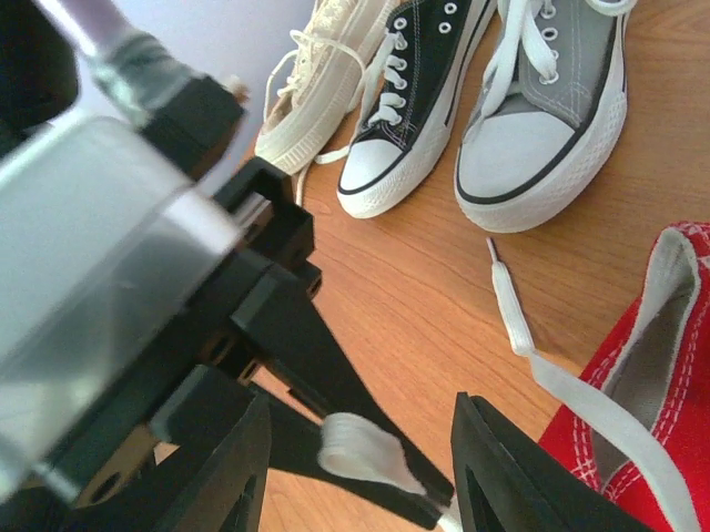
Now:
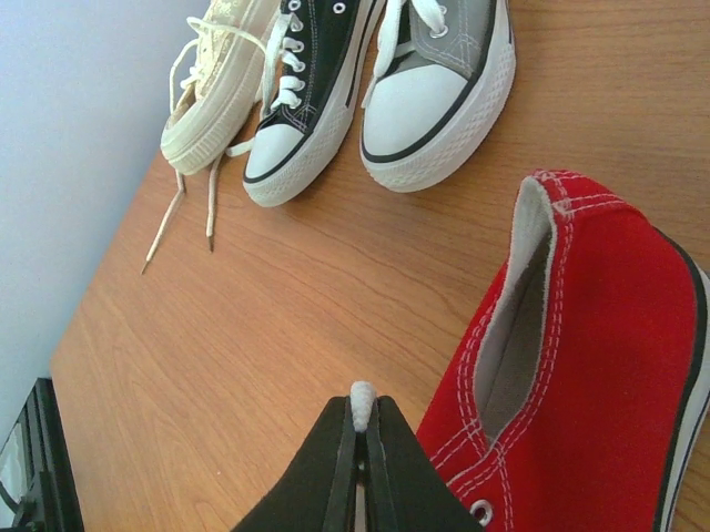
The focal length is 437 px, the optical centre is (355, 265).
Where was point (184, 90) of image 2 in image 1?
[280, 98]
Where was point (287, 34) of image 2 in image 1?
[392, 53]
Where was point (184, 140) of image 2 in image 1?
[279, 146]
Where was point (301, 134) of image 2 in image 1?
[399, 151]
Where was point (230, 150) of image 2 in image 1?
[319, 157]
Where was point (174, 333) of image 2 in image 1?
hidden
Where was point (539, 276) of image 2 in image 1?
[668, 325]
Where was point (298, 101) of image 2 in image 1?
[399, 118]
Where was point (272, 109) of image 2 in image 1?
[370, 123]
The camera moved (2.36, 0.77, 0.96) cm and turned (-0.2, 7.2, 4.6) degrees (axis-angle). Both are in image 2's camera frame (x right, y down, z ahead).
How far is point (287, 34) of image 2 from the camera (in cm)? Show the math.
Match in image 1: (392, 53)
Lens distortion: small
Without the rotation = (392, 53) rotated by (0.2, -7.2, -4.6) degrees = (320, 51)
Disparity in x = 320 − 287 = 33 px
Pixels from centre = 320 − 355 = -35 px
Depth = (focal length × move right − pixels from centre × move ahead) ÷ disparity = (437 × 2.36 − (-35) × 0.96) ÷ 33 = (1031.32 − (-33.6)) ÷ 33 = 1064.92 ÷ 33 = 32.3 cm
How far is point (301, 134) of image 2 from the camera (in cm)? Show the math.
Match in image 1: (399, 151)
Lens distortion: small
Without the rotation = (399, 151) rotated by (0.2, -7.2, -4.6) degrees = (335, 149)
Disparity in x = 335 − 301 = 34 px
Pixels from centre = 335 − 355 = -20 px
Depth = (focal length × move right − pixels from centre × move ahead) ÷ disparity = (437 × 2.36 − (-20) × 0.96) ÷ 34 = (1031.32 − (-19.2)) ÷ 34 = 1050.52 ÷ 34 = 30.9 cm
